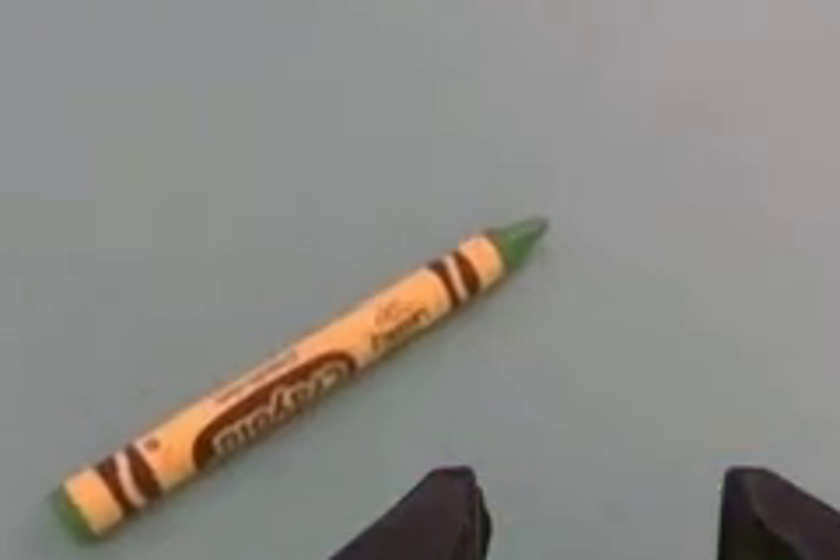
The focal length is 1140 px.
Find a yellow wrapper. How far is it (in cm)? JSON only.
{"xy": [295, 376], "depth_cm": 17.8}
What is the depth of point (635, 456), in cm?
19.7
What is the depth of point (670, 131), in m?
0.234
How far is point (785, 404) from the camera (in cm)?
20.9
